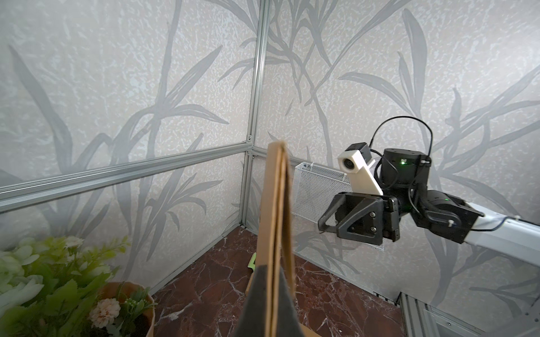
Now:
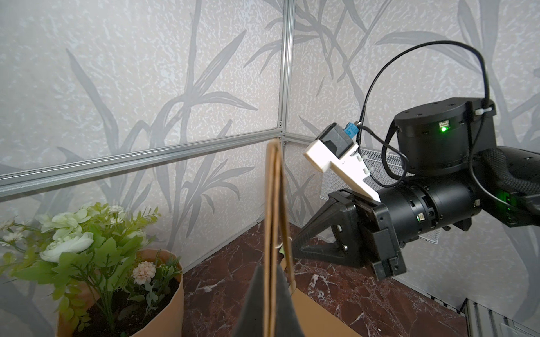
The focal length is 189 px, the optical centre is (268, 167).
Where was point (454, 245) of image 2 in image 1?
[393, 250]
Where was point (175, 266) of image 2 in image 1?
[144, 299]
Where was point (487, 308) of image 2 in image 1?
[414, 298]
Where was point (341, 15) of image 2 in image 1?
[310, 48]
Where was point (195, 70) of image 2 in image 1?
[169, 81]
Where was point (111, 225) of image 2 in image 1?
[67, 263]
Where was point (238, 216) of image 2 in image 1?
[203, 231]
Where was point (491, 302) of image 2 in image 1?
[416, 293]
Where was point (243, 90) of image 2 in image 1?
[216, 104]
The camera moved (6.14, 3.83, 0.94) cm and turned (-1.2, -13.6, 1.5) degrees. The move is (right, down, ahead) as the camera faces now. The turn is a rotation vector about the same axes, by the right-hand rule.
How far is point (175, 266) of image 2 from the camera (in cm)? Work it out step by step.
Match in image 1: (144, 299)
Lens distortion: small, but non-square pixels can throw off triangulation
Depth by eye ≈ 42.7 cm
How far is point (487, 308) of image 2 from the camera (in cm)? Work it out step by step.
Match in image 1: (414, 298)
Lens distortion: small, but non-square pixels can throw off triangulation
Depth by eye ≈ 55.4 cm
